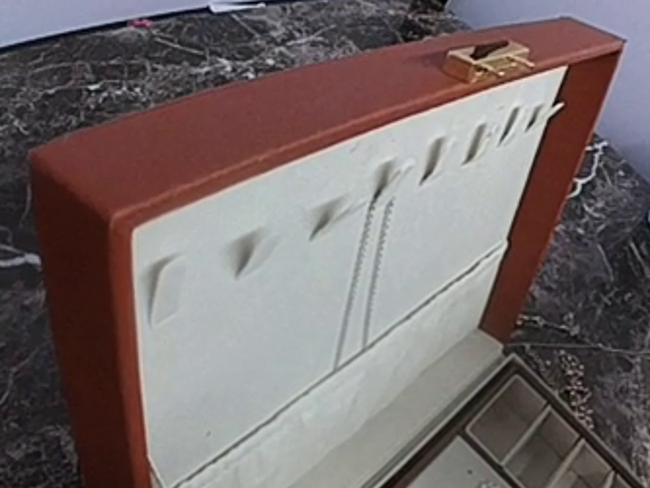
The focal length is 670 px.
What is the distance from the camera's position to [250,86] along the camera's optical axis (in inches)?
5.51

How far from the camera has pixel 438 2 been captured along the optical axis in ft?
2.62

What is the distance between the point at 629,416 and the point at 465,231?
0.26 m

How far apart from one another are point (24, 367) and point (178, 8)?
41.0 centimetres

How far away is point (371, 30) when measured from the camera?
26.44 inches

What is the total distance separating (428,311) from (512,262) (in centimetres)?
7.0

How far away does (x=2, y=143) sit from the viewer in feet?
1.30

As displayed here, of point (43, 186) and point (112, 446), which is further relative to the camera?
point (112, 446)

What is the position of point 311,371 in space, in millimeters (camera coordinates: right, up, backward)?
(-5, -42, -217)

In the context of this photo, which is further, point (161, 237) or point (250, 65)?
point (250, 65)

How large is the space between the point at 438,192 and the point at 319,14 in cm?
48.3

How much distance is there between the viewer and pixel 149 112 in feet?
0.40

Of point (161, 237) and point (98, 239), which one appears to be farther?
point (161, 237)

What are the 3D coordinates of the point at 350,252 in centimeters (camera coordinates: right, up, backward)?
(0.7, -0.3, -19.6)

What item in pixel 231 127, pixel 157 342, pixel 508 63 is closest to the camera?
pixel 231 127

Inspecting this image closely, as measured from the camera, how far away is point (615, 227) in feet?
1.93

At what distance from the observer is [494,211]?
0.919 feet

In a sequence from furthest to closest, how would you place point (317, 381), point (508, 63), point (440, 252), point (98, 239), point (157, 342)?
point (440, 252) > point (317, 381) > point (508, 63) > point (157, 342) > point (98, 239)

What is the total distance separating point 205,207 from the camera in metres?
0.14

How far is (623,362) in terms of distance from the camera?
0.46 meters

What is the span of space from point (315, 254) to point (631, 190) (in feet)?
1.89

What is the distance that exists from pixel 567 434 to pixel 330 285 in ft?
0.62

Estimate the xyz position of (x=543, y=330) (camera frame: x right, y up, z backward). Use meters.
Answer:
(0.154, -0.059, -0.451)
